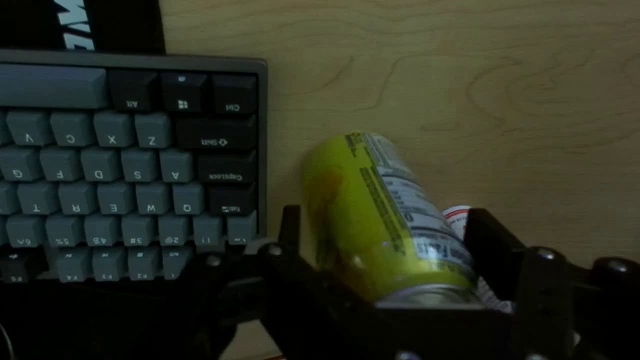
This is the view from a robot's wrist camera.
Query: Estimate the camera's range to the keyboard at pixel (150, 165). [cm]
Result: roughly 19.6 cm
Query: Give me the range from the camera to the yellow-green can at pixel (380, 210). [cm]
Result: roughly 16.2 cm
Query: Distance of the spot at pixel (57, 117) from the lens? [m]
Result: roughly 0.179 m
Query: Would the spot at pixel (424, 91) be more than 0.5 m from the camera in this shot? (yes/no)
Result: no
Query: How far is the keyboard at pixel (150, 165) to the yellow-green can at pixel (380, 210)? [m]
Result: roughly 0.123 m
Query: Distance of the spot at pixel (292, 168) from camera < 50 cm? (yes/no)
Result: yes
